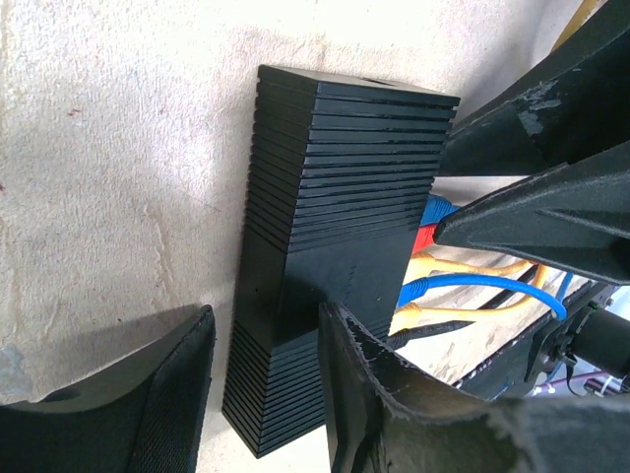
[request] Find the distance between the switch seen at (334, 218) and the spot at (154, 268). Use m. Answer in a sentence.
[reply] Taking depth into account, the switch seen at (334, 218) and the spot at (154, 268) are 0.059 m apart.
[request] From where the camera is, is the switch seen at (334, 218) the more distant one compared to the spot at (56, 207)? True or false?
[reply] true
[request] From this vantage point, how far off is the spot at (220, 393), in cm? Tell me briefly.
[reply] The depth of the spot at (220, 393) is 17.3 cm.
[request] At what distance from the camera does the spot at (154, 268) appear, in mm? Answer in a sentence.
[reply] Measured from the camera, the spot at (154, 268) is 130 mm away.
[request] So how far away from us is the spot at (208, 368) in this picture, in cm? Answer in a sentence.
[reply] Seen from the camera, the spot at (208, 368) lies at a depth of 12.8 cm.
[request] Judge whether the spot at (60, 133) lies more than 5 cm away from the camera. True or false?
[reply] true
